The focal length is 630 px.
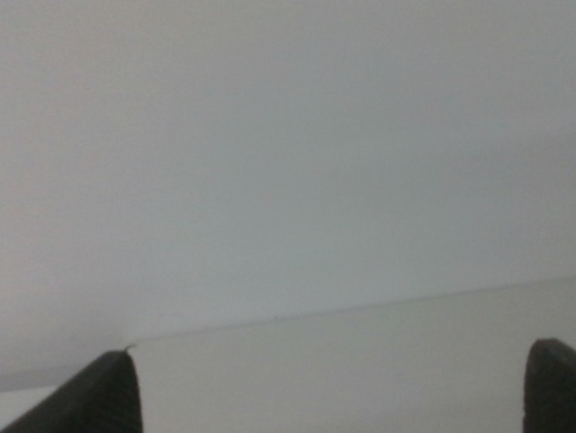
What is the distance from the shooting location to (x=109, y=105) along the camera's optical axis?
618 millimetres

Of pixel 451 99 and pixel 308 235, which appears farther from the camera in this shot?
pixel 308 235

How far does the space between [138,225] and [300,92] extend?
220mm

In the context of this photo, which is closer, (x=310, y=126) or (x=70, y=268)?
(x=310, y=126)

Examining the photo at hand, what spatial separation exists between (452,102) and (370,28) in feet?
0.369

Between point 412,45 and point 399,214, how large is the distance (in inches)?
7.04

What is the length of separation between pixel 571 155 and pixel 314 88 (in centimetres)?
28.2

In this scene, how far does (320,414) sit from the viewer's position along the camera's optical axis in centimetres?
57.4

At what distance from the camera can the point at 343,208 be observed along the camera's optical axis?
0.674m

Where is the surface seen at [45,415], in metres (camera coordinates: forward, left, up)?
(0.092, 0.035, -0.029)

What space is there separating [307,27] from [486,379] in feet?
1.207

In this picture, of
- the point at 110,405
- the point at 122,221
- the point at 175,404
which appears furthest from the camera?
the point at 122,221

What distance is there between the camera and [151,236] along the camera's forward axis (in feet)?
2.226

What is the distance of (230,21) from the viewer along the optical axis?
23.13 inches

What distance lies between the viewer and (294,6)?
583 mm

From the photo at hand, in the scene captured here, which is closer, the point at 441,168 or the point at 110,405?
the point at 110,405

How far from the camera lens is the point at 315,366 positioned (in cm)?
63.5

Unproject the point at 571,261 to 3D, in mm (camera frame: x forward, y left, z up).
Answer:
(716, -325, -52)

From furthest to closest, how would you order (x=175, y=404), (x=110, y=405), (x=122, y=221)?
(x=122, y=221)
(x=175, y=404)
(x=110, y=405)

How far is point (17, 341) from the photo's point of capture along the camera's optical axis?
72.9 centimetres

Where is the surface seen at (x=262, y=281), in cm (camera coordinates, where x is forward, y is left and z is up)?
(70.9, 2.8, -7.3)

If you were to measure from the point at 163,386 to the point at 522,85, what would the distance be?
470 mm

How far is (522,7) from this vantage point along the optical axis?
1.938 ft
